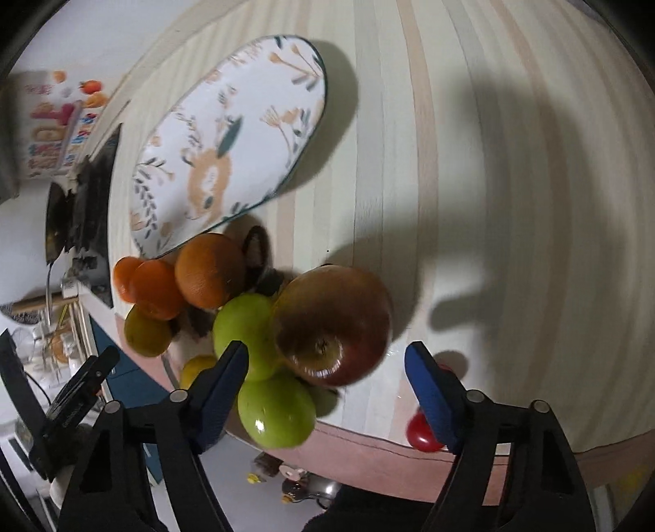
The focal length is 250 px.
Let me know the depth of the dark red apple at 333,314. Measure in centimetres. A rough figure will do. Write numbers in words. Eleven centimetres
What's the dark red apple at 333,314's width (centimetres)? A rough figure will do. Write numbers in words. Six centimetres
Length of the straight line joining the oval floral plate at 224,150 and the brownish-orange fruit at 210,267 (centimetres)? A rough figure will do. Write numbers in words. Eleven centimetres
